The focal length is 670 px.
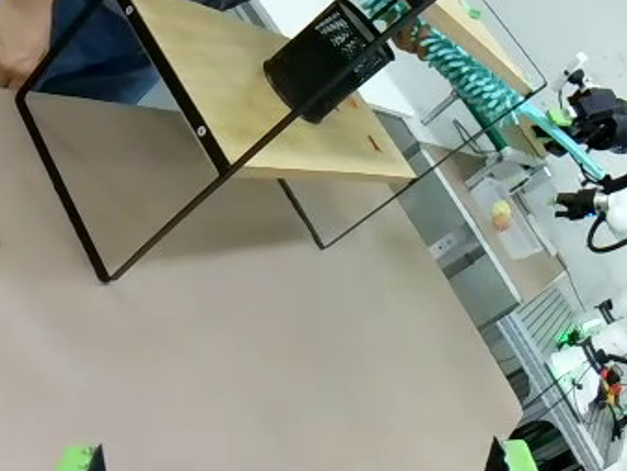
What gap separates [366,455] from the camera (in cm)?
70.5

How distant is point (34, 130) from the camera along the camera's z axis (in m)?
0.60

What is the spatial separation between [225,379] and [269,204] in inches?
13.50

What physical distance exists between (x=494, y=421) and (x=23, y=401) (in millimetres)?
818

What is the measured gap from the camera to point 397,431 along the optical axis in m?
0.79

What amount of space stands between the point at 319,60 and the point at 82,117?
0.26 m

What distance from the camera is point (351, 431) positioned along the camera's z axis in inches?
28.11

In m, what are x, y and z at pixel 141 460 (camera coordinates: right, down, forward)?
(-0.129, 0.169, 0.473)

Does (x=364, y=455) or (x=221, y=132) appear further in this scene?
(x=364, y=455)

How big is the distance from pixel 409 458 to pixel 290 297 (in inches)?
9.54

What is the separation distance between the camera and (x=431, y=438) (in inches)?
33.19

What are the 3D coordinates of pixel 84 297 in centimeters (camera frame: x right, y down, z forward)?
(-19.1, 5.0, 53.3)

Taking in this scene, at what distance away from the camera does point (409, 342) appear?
969 mm

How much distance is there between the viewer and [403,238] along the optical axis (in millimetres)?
1227

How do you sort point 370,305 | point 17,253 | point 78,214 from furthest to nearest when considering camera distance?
point 370,305, point 78,214, point 17,253

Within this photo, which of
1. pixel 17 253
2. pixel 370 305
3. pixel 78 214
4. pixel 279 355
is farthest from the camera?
pixel 370 305

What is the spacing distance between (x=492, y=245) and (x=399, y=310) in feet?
4.54

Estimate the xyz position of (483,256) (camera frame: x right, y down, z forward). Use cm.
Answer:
(59.0, 6.8, 227.5)

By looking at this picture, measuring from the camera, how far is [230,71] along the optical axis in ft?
1.93

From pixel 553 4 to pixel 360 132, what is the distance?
3.35 meters

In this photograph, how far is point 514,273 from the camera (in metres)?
2.32

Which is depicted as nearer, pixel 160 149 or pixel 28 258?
pixel 28 258

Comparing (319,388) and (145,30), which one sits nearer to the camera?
(145,30)
